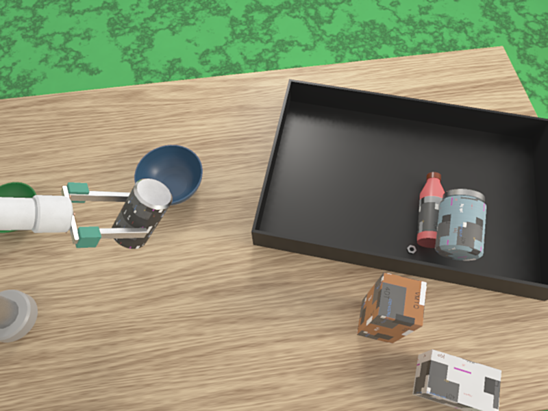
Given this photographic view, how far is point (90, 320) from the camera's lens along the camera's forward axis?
0.843m

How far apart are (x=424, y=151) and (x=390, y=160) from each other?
86 millimetres

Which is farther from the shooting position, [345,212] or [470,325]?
[345,212]

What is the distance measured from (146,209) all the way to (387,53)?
5.662ft

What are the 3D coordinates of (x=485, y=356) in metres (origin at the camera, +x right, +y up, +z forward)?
(0.402, -0.287, 0.808)

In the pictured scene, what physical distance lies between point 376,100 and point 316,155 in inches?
7.63

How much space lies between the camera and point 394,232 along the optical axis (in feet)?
3.004

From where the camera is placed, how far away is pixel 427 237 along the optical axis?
0.858 m

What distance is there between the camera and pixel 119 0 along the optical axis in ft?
7.300

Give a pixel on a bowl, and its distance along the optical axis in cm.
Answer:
(172, 170), 98.4 cm

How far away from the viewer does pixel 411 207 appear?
0.941 metres

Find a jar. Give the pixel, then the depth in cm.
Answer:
[461, 225], 78.8 cm

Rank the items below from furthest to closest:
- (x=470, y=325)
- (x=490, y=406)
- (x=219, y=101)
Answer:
1. (x=219, y=101)
2. (x=470, y=325)
3. (x=490, y=406)

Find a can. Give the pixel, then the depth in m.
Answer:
(143,210), 0.684 m

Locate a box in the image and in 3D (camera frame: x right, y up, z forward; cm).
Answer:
(457, 382), at (30.8, -29.7, 71.4)

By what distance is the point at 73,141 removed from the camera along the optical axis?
40.47 inches

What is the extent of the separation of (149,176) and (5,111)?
0.442 m

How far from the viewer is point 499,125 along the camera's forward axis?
3.268 ft

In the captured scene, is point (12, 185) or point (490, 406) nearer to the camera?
point (490, 406)

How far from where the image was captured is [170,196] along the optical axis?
71.5 cm

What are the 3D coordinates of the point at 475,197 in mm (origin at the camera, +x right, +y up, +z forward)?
(383, 15, 810)
